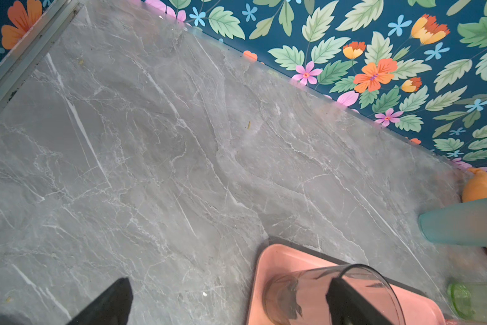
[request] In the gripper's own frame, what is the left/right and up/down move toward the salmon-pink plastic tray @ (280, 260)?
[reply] Right by 0.068 m, then down by 0.167 m.
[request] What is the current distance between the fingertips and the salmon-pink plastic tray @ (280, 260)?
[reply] 0.241 m.
